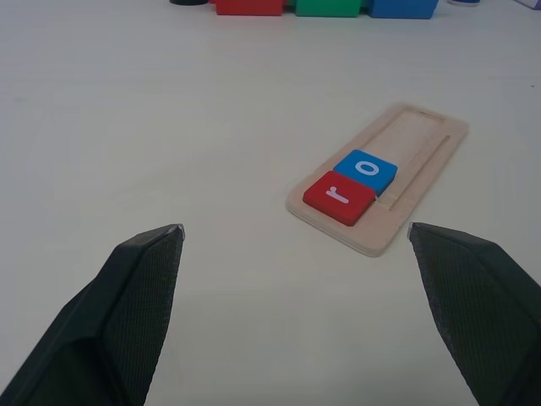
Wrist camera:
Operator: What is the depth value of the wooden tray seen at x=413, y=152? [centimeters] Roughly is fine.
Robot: 25 centimeters
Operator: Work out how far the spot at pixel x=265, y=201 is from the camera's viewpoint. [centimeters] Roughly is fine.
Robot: 21 centimeters
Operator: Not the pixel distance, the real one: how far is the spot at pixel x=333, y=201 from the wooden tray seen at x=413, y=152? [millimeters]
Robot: 97 millimeters
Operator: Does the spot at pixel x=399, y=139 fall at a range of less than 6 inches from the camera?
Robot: no
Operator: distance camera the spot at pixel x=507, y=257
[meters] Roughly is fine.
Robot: 0.07 meters
